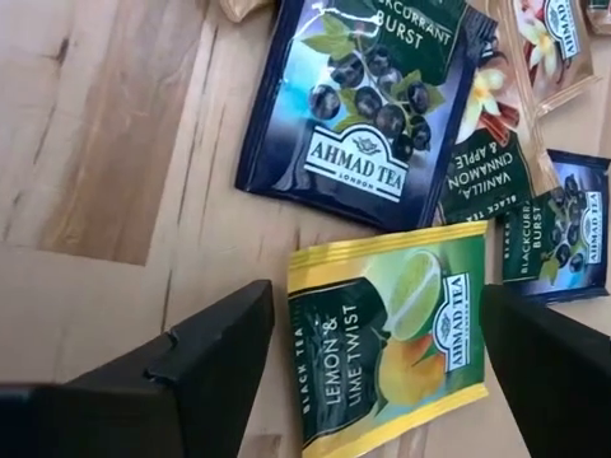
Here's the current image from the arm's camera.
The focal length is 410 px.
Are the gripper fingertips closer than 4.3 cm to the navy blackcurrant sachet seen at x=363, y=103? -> No.
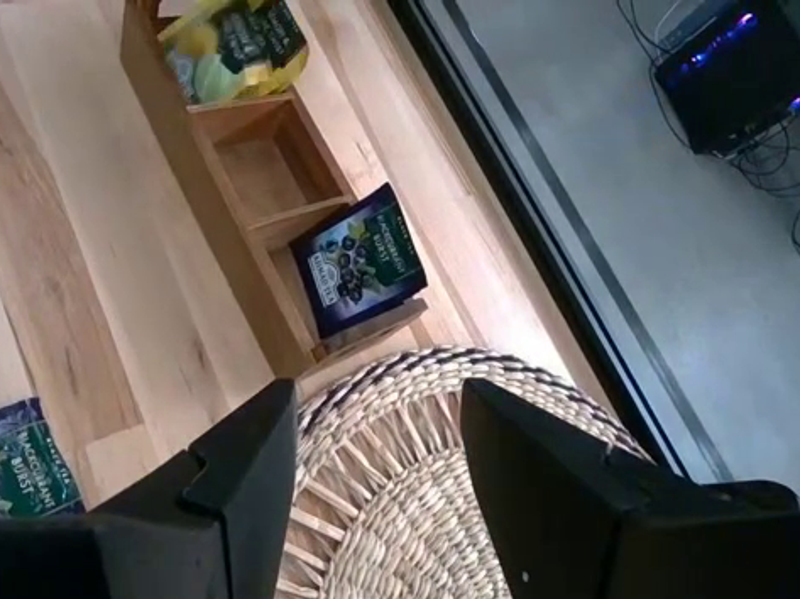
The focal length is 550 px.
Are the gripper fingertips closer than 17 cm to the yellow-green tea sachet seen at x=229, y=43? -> No.
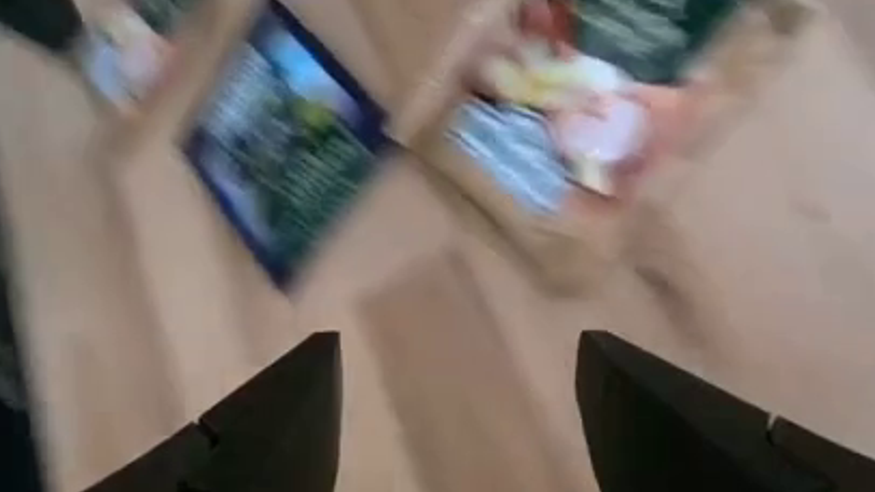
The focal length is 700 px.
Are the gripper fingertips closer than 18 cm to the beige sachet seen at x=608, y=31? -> Yes.
